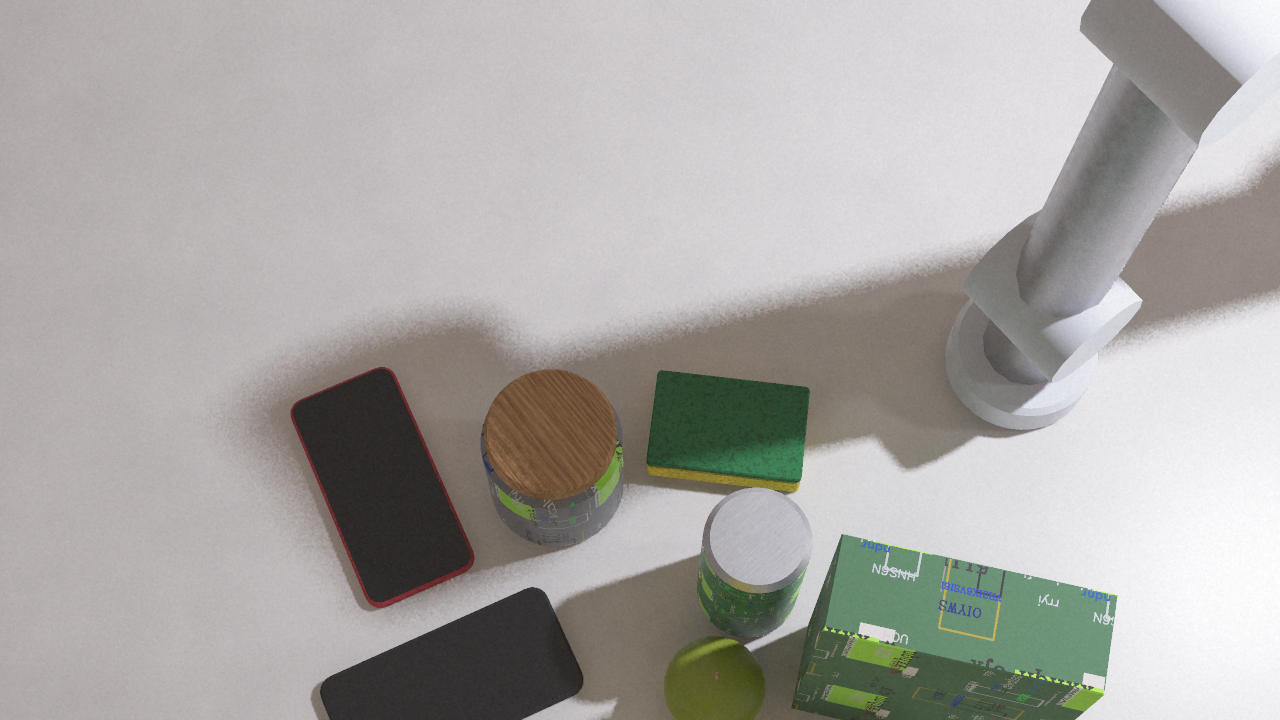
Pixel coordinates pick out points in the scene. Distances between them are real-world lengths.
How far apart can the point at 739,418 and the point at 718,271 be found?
12.4cm

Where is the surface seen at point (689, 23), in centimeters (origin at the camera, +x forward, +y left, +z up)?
(136.9, -3.7, 25.2)

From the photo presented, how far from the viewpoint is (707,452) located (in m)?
1.214

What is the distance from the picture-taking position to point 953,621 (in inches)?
38.68

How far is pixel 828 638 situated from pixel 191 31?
69.9 centimetres

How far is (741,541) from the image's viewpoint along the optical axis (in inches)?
43.00

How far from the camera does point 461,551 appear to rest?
47.53 inches

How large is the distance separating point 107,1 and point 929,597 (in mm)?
787

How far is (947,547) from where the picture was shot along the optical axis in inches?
47.94

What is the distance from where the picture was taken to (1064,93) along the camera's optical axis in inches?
53.04

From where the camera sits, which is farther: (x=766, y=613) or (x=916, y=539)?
(x=916, y=539)

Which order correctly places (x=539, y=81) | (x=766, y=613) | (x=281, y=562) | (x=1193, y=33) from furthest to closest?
(x=539, y=81)
(x=281, y=562)
(x=766, y=613)
(x=1193, y=33)

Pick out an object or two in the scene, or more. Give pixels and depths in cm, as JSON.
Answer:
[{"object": "jar", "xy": [553, 457], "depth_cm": 112.4}, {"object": "phone", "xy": [465, 669], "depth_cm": 117.8}]

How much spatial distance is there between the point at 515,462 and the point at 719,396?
0.172 meters

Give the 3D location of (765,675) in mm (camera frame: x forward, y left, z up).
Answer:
(1185, -81, -205)

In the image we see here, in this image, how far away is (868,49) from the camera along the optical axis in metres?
1.361

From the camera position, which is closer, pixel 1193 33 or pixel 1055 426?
pixel 1193 33

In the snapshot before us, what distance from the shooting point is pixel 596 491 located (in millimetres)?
1136
